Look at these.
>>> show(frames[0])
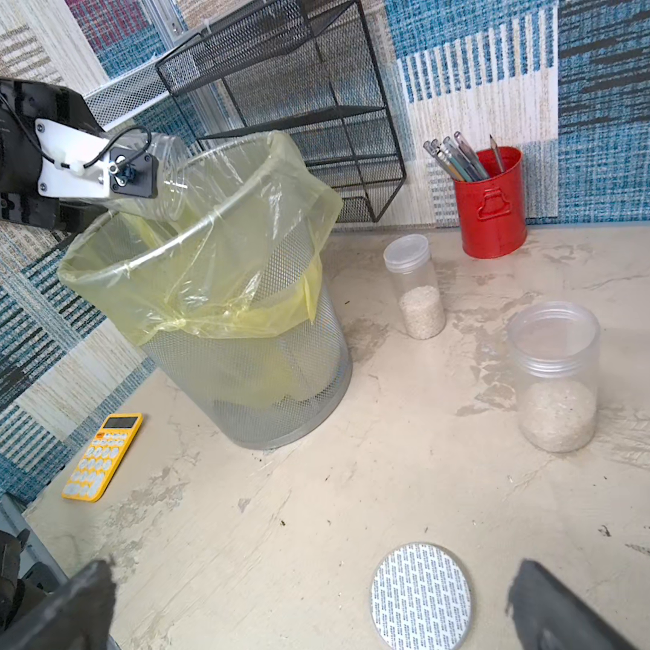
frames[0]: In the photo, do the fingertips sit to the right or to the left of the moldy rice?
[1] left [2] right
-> 1
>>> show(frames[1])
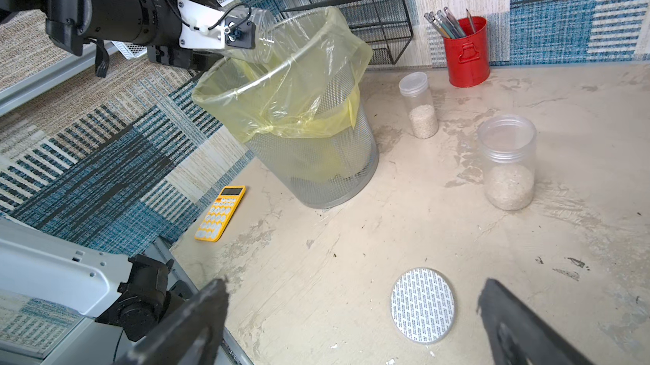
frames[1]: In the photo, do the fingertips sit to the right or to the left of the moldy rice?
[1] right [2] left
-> 2
